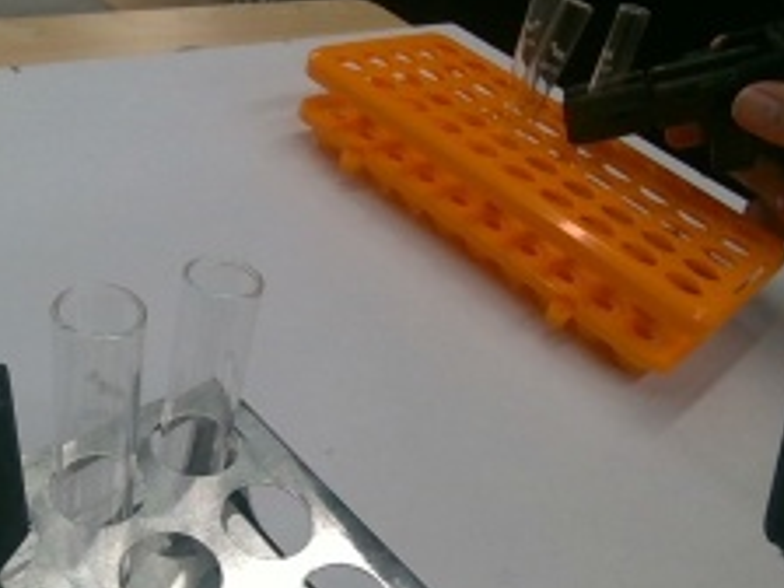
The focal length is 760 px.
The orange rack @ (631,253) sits 33.9 centimetres from the camera.
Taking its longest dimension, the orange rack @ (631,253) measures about 24.0 centimetres.
